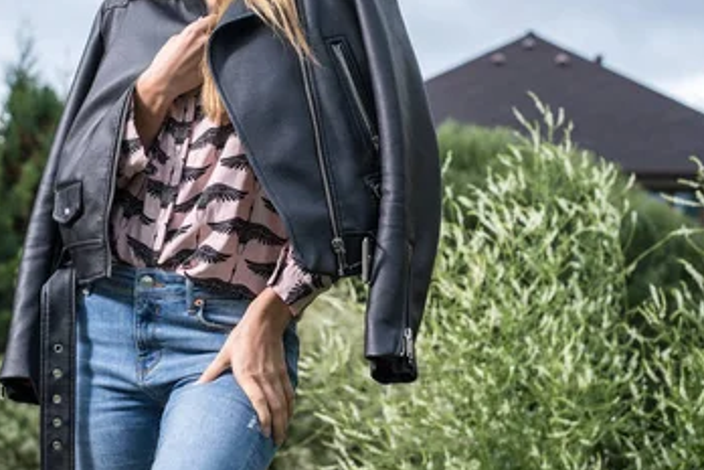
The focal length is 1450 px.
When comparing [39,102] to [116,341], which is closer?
[116,341]

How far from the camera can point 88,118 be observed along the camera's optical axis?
7.22 ft

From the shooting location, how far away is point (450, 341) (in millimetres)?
4439

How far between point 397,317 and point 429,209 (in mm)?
172

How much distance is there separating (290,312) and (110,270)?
0.92 ft

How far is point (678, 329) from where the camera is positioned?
4420 millimetres

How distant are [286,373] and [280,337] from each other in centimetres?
5

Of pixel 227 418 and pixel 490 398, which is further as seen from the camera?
pixel 490 398

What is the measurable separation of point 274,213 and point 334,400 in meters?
3.03

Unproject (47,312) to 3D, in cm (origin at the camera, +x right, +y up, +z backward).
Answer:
(-45, -11, -212)

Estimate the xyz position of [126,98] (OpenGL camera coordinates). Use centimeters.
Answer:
(-33, 20, -208)

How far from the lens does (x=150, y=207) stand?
2.08 m

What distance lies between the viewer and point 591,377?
4.14m

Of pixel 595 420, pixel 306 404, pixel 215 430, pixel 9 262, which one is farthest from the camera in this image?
pixel 9 262

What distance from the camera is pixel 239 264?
199 centimetres

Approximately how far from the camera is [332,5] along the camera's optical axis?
81.4 inches

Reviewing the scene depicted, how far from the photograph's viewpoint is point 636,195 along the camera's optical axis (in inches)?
371

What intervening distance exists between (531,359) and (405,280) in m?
2.38

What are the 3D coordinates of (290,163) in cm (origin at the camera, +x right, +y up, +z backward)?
(-8, 10, -196)

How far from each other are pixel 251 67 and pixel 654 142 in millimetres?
16573

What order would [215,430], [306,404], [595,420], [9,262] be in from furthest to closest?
1. [9,262]
2. [306,404]
3. [595,420]
4. [215,430]

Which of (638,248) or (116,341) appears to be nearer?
(116,341)

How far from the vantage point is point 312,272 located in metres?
1.93
